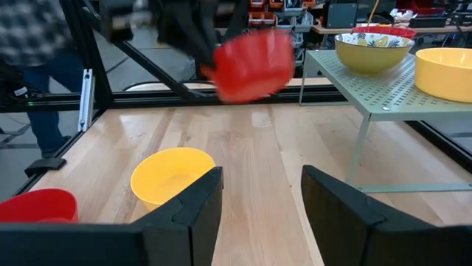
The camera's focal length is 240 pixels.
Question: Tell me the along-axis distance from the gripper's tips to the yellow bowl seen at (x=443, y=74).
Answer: around 21.0 centimeters

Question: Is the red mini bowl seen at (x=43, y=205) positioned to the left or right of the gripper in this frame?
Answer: left

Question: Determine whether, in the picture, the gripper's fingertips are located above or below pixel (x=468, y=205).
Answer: above

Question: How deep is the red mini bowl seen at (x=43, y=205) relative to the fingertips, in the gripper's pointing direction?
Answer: around 16.9 centimeters

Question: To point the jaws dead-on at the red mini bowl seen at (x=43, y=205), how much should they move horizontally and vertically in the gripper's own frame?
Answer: left 27.4 centimeters / down 14.7 centimeters

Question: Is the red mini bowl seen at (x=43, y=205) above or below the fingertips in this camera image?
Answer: below

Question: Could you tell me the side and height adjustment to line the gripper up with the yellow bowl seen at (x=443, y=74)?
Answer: right 25.0 centimeters / up 2.2 centimeters

